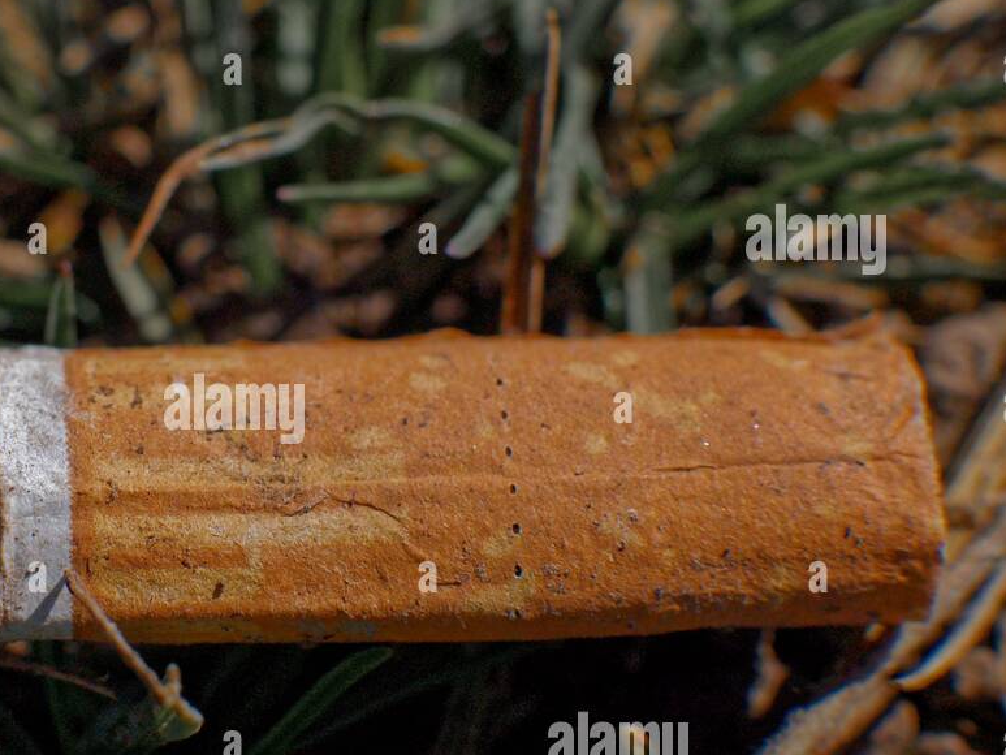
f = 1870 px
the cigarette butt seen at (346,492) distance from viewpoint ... 2.0 inches
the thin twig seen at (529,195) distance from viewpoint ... 2.4 inches
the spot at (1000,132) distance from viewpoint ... 2.7 inches
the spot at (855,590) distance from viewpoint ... 2.0 inches
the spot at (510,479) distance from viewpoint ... 2.0 inches
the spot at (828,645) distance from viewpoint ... 2.3 inches
